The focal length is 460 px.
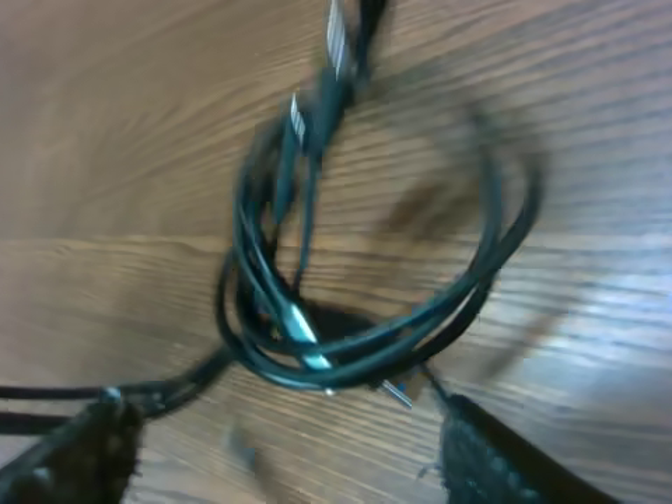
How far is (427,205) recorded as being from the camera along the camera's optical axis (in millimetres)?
245

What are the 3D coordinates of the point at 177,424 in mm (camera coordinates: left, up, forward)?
(113, -124, 315)

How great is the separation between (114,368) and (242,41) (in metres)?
0.291

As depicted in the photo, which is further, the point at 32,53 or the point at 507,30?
the point at 32,53

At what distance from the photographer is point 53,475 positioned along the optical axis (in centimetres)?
5.8

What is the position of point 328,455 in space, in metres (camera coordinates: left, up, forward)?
(0.005, -0.111, 0.247)

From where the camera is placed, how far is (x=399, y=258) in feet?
0.811

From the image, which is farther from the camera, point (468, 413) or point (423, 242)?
point (423, 242)

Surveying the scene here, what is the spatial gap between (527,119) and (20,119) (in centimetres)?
66.2

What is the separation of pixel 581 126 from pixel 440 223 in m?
0.075

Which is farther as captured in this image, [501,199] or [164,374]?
[164,374]

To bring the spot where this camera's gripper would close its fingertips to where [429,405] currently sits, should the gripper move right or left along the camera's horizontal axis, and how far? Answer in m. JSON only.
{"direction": "right", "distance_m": 0.053}

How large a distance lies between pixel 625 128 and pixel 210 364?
266 millimetres

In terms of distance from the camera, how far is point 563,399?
0.643 feet

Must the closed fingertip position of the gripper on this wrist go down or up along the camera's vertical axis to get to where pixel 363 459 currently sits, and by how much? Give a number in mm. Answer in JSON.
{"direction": "down", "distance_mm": 73}

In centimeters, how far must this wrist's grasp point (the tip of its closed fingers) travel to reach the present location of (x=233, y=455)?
21.8

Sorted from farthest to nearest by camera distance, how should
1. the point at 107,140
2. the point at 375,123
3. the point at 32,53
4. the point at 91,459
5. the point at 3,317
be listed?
1. the point at 32,53
2. the point at 3,317
3. the point at 107,140
4. the point at 375,123
5. the point at 91,459

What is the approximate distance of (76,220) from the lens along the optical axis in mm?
452

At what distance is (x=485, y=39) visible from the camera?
24.6 cm

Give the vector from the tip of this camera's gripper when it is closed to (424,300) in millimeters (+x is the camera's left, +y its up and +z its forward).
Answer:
(-53, 10, 141)

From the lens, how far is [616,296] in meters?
0.193

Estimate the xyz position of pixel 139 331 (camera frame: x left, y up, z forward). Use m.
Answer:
(0.161, -0.065, 0.358)

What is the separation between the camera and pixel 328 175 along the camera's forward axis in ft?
0.931

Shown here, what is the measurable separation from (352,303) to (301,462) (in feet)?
0.310

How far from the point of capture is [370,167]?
0.269 m

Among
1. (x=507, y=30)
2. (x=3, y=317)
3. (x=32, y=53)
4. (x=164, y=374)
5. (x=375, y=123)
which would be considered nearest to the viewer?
(x=507, y=30)

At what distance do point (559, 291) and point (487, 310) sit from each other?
0.031m
